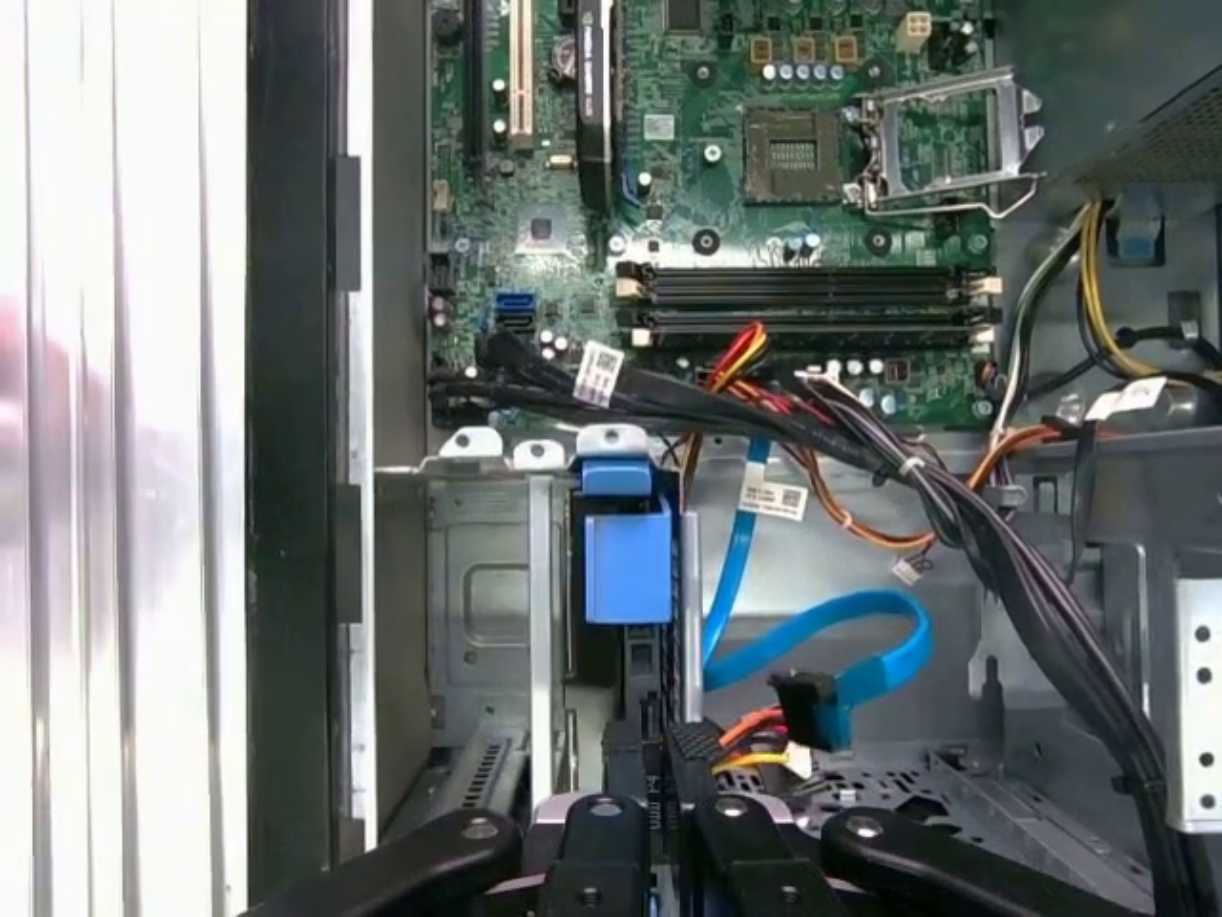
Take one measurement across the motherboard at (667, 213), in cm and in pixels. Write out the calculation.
True size ≈ 24.1 cm
Edge pixels: (430, 213), (988, 213)
Size in the image = 988 - 430 = 558 px
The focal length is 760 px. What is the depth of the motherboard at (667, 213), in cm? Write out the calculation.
Depth = focal length · true size / size in the image = 760 · 24.1 / 558 = 32.8 cm
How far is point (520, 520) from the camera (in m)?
0.338
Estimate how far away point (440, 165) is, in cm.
32.7
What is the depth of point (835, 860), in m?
0.106
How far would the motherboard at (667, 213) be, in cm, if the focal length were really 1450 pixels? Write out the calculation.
Depth = focal length · true size / size in the image = 1450 · 24.1 / 558 = 62.6 cm
